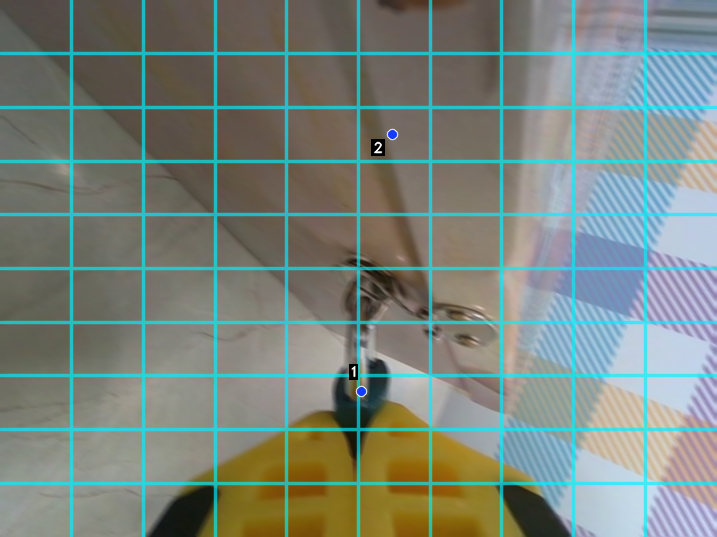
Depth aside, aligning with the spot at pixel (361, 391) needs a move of 0.1 cm to the right and 1.2 cm up.
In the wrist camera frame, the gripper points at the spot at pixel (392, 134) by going up.
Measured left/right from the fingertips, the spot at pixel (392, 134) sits 0.4 cm to the right.
